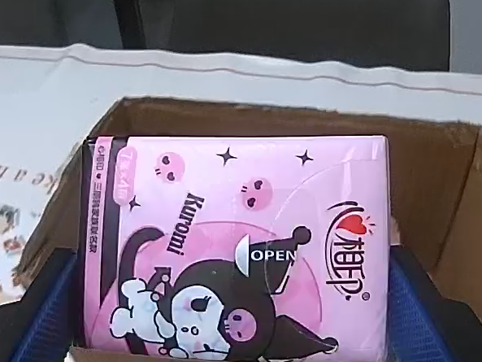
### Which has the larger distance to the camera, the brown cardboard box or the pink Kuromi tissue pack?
The brown cardboard box

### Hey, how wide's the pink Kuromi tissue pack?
4.8 cm

